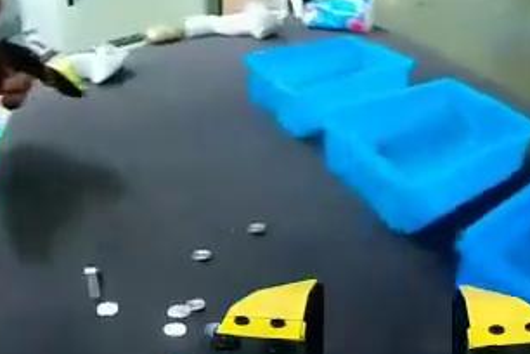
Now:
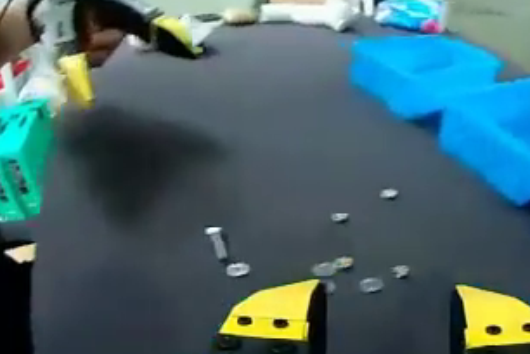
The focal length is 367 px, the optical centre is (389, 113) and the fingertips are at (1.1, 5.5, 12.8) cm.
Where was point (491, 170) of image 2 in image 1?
[373, 196]
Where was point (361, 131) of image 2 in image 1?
[249, 154]
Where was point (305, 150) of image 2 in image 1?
[190, 179]
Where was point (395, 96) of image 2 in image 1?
[285, 113]
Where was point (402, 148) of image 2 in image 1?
[287, 171]
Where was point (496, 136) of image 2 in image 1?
[369, 161]
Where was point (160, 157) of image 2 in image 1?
[65, 194]
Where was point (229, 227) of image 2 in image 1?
[107, 265]
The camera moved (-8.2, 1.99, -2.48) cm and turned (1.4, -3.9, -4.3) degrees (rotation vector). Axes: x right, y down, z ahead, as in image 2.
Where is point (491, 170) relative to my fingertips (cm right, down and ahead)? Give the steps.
In image 1: (373, 196)
Lens distortion: small
With the camera's turn undone = (373, 196) rotated by (-1.4, 3.9, 4.3) degrees = (391, 205)
Parallax in x = 391 − 491 = -100 px
Pixels from centre = 391 − 389 = 2 px
Depth = (focal length × move right − pixels from centre × move ahead) ÷ parallax = (367 × (-8.2) − 2 × (-2.48)) ÷ (-100) = (-3009.4 − (-4.96)) ÷ (-100) = -3004.44 ÷ (-100) = 30.0 cm
Right of the camera ≈ 8.6 cm
Down from the camera ≈ 4.9 cm
Offset = (right, down, depth) − fingertips = (8.6, 4.9, 30.0) − (1.1, 5.5, 12.8) = (7.5, -0.6, 17.2) cm
Between the fingers? no
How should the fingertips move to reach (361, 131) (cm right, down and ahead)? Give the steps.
In image 1: (249, 154)
Lens distortion: too large to triangulate
Depth by eye ≈ 35.3 cm
Right of the camera = (x − centre x) × depth ÷ focal length = (361 − 389) × 35.3 ÷ 367 = -2.7 cm
Down from the camera = (y − centre y) × depth ÷ focal length = (131 − 113) × 35.3 ÷ 367 = 1.7 cm
Offset = (right, down, depth) − fingertips = (-2.7, 1.7, 35.3) − (1.1, 5.5, 12.8) = (-3.8, -3.8, 22.5) cm
Between the fingers? no
